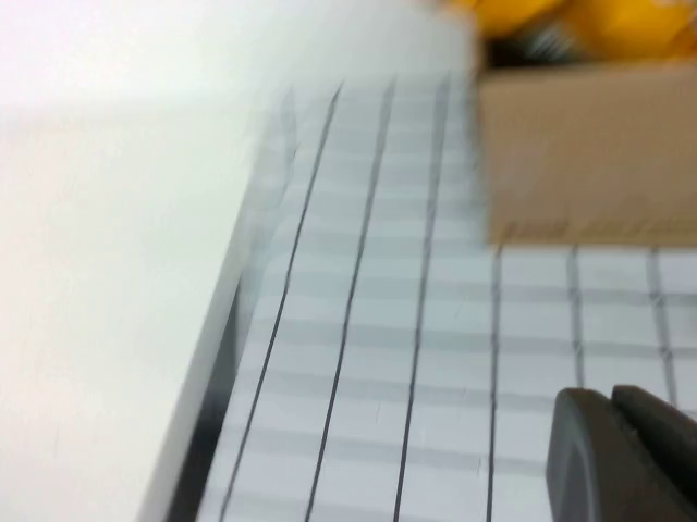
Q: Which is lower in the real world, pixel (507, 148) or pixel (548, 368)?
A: It's pixel (548, 368).
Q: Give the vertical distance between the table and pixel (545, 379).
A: It's 0.000 m up.
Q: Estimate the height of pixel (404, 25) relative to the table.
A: Its height is 0.063 m.
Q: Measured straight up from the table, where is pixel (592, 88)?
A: Its height is 0.151 m.
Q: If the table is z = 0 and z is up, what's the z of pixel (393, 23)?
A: It's 0.067 m up.
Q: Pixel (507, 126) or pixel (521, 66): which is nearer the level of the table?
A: It's pixel (521, 66).
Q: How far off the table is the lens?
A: It's 0.370 m up.
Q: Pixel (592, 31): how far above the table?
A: Its height is 0.140 m.
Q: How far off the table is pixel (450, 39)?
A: Its height is 0.045 m.
